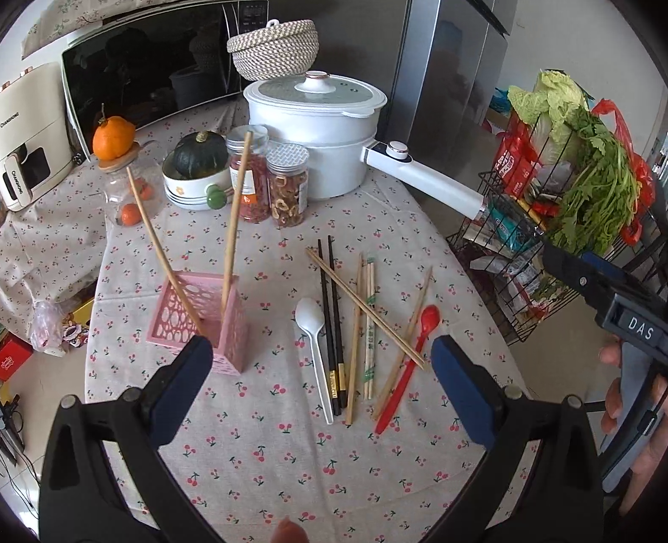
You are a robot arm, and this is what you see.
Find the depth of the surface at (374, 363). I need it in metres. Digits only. 0.293
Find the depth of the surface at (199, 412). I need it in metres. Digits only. 0.230
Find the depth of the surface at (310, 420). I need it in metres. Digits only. 0.246
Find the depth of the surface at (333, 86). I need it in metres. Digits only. 0.350
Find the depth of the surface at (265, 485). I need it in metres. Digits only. 0.194
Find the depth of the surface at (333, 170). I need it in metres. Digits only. 0.383
